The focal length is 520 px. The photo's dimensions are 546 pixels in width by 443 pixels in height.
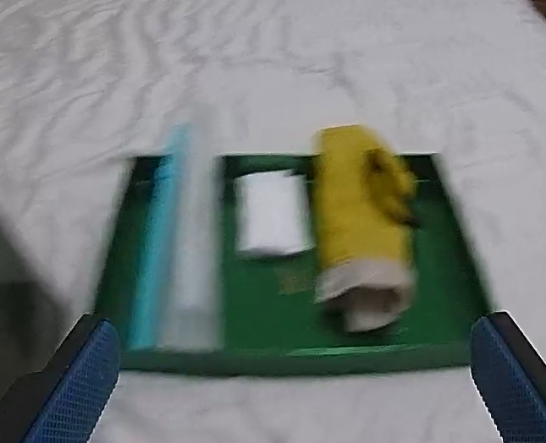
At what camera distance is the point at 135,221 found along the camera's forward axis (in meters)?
0.450

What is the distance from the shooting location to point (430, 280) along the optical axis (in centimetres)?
40.5

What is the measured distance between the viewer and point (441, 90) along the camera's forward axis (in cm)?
62.3

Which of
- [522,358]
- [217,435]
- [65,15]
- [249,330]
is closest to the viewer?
[522,358]

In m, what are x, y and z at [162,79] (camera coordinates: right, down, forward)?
(-0.136, -0.172, 0.616)

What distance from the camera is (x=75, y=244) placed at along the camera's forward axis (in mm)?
421

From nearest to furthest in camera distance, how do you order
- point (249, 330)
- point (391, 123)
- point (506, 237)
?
point (249, 330), point (506, 237), point (391, 123)

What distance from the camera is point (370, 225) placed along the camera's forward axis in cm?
40.2

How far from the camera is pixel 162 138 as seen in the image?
0.529 metres

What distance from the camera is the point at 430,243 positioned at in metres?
0.437

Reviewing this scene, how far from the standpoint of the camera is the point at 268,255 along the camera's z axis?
1.383 ft

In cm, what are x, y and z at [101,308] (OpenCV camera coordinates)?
(-12.7, 6.6, 37.2)

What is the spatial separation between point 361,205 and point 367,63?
0.316 metres

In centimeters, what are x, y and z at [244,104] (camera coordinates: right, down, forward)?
(-3.3, -13.2, 58.0)

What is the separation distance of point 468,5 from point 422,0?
88mm

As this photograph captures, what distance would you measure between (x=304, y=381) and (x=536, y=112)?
46.9 centimetres

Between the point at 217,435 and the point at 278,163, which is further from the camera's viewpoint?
the point at 278,163

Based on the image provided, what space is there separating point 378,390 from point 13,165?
1.328ft

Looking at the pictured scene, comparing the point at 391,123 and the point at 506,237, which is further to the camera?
the point at 391,123

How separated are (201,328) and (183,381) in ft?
0.149

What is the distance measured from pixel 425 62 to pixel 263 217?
1.252ft

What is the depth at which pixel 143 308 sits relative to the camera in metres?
0.375

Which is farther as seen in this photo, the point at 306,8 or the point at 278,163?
the point at 306,8
